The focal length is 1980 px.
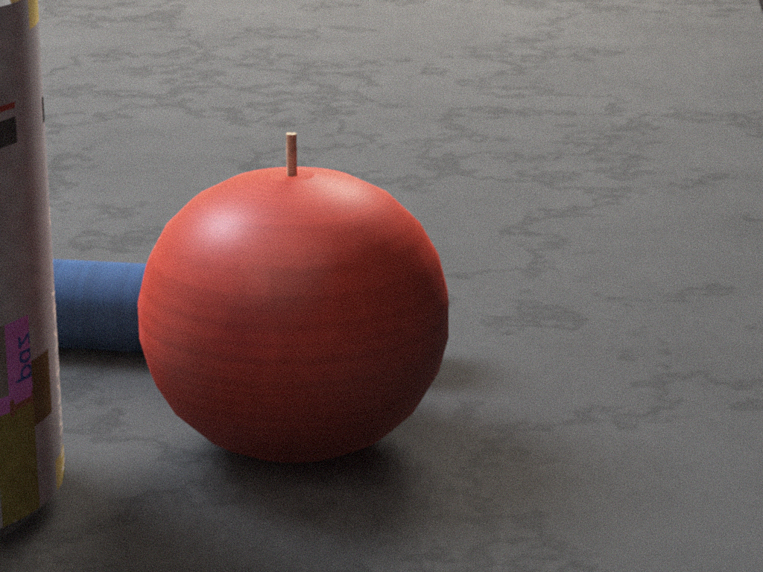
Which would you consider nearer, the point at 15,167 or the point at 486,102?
the point at 15,167

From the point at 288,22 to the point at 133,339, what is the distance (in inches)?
20.06

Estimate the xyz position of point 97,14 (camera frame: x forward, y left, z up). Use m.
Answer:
(1.053, 0.151, 0.144)

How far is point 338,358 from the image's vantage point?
1.467 feet

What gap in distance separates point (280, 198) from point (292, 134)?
1.8 cm

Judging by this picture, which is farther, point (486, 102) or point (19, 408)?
point (486, 102)

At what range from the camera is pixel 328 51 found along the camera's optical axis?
3.140 ft

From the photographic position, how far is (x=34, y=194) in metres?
0.427

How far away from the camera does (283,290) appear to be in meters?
0.445

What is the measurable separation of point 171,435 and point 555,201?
0.244 meters

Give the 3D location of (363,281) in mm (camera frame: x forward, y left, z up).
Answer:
(449, 4, 1)

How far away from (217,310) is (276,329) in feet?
0.048

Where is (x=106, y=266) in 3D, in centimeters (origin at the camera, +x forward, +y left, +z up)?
(54.9, 7.6, 0.5)

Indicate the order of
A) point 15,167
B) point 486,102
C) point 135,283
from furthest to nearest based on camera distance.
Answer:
1. point 486,102
2. point 135,283
3. point 15,167

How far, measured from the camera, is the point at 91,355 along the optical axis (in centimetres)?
55.4

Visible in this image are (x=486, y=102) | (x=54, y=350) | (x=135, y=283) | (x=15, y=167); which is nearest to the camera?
(x=15, y=167)

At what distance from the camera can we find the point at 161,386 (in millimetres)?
469

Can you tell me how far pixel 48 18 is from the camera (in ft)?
3.423

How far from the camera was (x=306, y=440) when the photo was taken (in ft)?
1.502

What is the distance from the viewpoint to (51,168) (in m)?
0.749

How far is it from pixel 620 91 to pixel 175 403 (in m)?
0.447

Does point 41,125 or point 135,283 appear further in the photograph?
point 135,283

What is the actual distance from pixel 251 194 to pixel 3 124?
70 mm
